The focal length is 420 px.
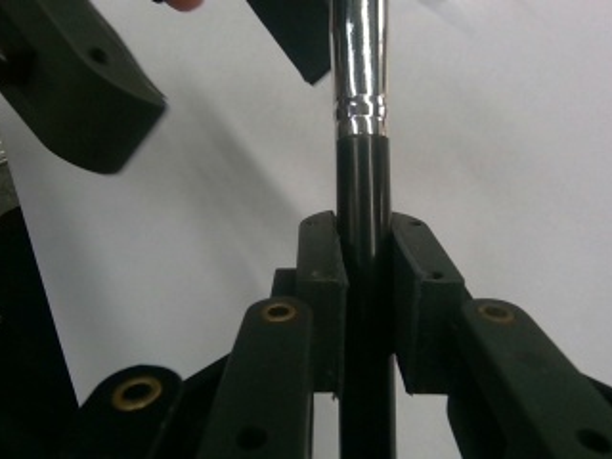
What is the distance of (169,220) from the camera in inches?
8.14

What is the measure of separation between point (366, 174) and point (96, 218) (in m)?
0.17

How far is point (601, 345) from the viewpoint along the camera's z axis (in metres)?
0.17

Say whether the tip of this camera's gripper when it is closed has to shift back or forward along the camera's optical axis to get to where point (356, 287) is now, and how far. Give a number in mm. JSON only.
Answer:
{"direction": "back", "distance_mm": 30}

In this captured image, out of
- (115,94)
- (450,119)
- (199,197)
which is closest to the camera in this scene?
(115,94)

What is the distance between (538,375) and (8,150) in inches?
10.80

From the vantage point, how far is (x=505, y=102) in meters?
0.25

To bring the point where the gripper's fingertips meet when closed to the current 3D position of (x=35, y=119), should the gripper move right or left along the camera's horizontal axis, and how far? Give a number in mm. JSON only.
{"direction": "left", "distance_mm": 75}

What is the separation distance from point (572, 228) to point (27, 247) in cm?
34.7

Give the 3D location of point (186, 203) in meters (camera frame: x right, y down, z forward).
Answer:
(-0.060, -0.013, 0.212)

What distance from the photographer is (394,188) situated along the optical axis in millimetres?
215

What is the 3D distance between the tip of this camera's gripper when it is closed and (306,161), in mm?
124

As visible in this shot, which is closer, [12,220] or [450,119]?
[450,119]

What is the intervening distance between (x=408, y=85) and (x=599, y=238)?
5.40 inches

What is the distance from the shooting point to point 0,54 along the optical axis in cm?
8.9

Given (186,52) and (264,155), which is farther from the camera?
(186,52)

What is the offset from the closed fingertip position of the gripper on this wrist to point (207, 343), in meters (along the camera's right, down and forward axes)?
(-0.054, 0.039, 0.063)

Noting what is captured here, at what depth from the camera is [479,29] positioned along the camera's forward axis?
28.4cm

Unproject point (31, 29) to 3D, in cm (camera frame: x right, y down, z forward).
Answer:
(-5.6, -4.1, 8.7)

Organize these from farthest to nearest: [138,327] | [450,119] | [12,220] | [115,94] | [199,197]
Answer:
[12,220] > [450,119] > [199,197] > [138,327] > [115,94]

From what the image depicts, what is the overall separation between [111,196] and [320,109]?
0.12 metres

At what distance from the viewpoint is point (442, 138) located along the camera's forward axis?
234 millimetres

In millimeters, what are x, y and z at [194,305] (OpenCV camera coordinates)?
(-49, 33, 184)

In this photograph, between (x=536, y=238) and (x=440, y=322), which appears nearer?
(x=440, y=322)

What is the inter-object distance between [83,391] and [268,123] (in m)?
0.16

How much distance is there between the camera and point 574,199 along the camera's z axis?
0.685ft

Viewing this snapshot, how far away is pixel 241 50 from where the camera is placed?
0.903 ft
